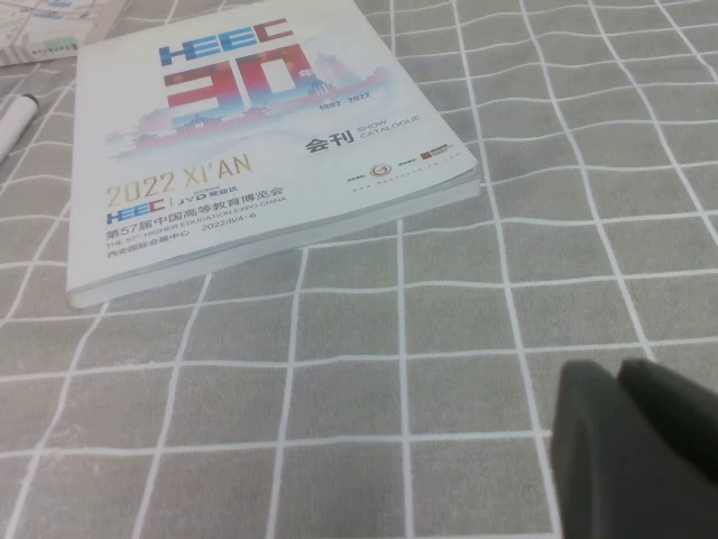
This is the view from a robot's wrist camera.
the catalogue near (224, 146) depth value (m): 0.391
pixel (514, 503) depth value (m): 0.227
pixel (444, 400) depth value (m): 0.263
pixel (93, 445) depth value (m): 0.274
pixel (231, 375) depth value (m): 0.288
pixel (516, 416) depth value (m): 0.252
